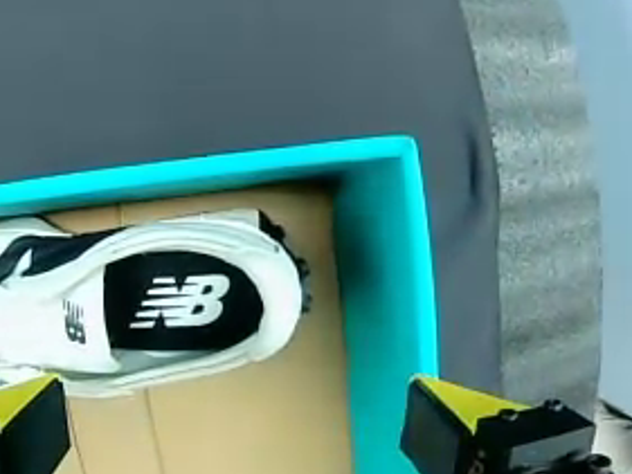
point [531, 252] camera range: 37.5 cm
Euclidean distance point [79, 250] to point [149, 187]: 6.0 cm
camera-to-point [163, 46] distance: 30.7 cm
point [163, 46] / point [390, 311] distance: 23.7 cm
